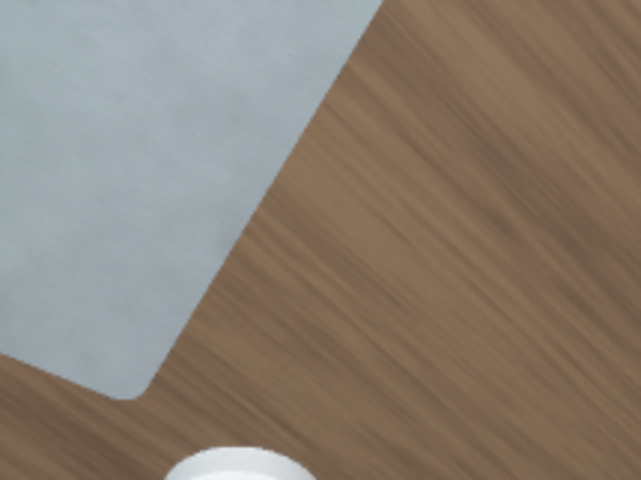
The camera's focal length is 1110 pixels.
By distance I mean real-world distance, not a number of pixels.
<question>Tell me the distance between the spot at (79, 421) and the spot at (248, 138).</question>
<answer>about 18.8 centimetres</answer>
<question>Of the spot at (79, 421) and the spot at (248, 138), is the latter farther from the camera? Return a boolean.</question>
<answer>false</answer>
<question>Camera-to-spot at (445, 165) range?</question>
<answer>about 46.6 centimetres</answer>
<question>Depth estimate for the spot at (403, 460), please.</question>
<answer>about 56.5 centimetres</answer>
